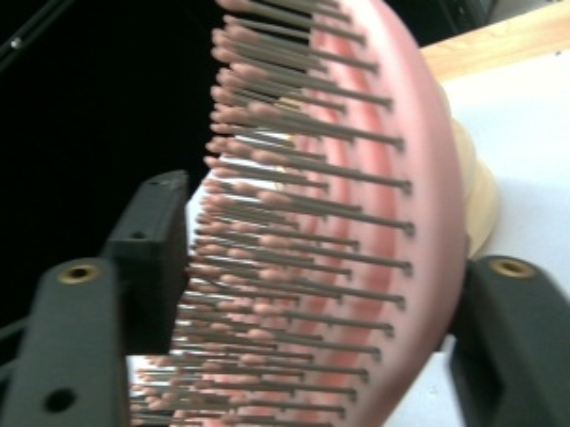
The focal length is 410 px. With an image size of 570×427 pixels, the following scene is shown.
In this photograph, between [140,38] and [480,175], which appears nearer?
[480,175]

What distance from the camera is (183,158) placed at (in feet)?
4.215

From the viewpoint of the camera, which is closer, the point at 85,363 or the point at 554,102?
the point at 85,363

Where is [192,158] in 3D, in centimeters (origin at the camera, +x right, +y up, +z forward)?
(-30.1, 17.7, 130.2)

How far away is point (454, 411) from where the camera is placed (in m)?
0.197

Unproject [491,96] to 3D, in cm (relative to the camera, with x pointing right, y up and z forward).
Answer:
(15.2, 8.6, 31.8)

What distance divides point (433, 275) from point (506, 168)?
0.232 meters

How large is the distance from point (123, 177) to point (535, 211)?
1.135 meters

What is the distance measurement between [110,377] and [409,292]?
48 mm

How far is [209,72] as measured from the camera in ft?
4.236

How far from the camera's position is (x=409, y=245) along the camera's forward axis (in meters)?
0.070

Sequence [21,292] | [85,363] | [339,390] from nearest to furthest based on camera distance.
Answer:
[85,363], [339,390], [21,292]

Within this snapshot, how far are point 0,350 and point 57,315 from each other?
0.52 inches

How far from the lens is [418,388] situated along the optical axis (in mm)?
215

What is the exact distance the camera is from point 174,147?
4.134ft

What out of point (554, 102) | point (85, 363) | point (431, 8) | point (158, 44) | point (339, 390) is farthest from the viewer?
point (431, 8)

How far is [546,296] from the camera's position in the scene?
0.072 m

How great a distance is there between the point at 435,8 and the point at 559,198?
1450 mm

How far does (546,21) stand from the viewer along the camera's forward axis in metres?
0.363

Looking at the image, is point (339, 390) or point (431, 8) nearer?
point (339, 390)

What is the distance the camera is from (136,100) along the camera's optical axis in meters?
1.167

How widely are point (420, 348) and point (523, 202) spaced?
20.9 cm

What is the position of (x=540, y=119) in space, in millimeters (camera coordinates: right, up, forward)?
(162, 60, 277)
